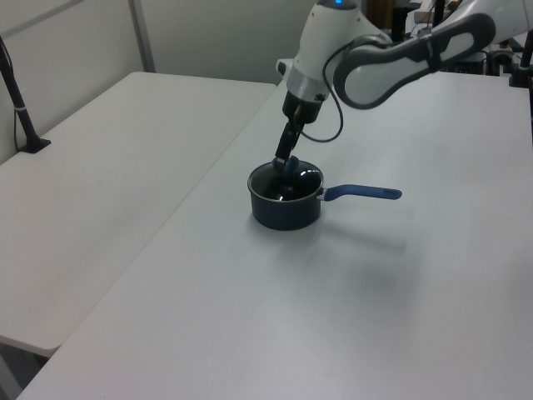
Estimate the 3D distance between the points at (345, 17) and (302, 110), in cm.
19.2
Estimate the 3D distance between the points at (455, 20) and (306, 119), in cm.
32.6
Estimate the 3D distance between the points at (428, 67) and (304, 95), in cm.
23.8
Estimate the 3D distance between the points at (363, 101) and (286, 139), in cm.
19.6
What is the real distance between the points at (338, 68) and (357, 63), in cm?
3.8
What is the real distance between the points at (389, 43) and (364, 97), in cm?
13.2
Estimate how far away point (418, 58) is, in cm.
80.7
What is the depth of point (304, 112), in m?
0.989
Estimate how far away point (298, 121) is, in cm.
100.3
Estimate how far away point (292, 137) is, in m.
0.992
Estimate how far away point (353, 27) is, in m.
0.887
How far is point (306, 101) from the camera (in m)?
0.994
